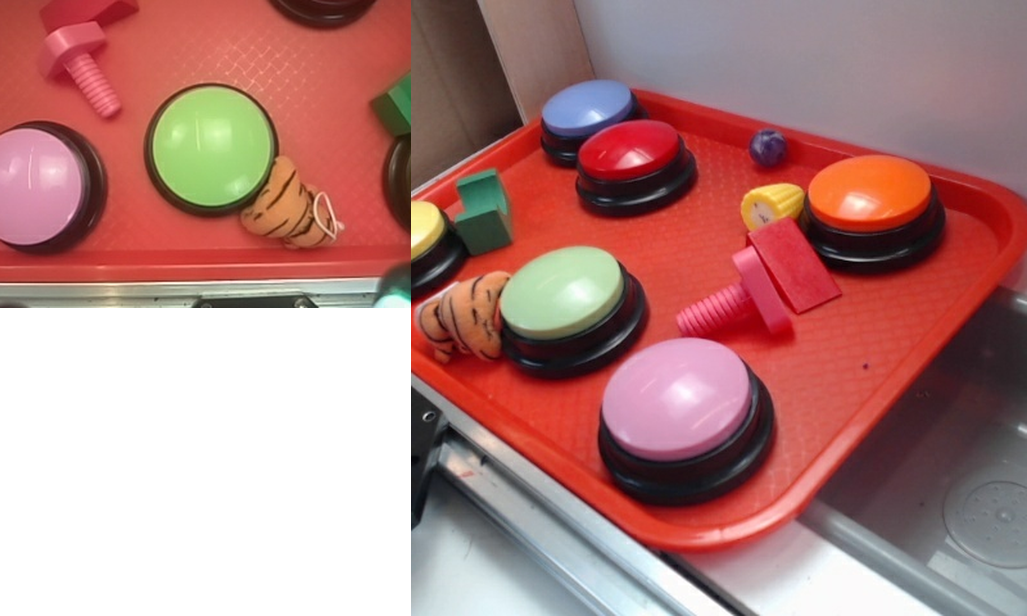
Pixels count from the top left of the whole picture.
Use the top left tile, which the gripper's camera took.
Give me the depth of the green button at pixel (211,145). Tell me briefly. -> It's about 25.9 centimetres away.
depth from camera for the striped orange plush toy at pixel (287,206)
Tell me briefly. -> The camera is 25.0 centimetres from the striped orange plush toy at pixel (287,206).
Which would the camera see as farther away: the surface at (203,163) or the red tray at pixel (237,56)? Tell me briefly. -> The red tray at pixel (237,56) is deeper.
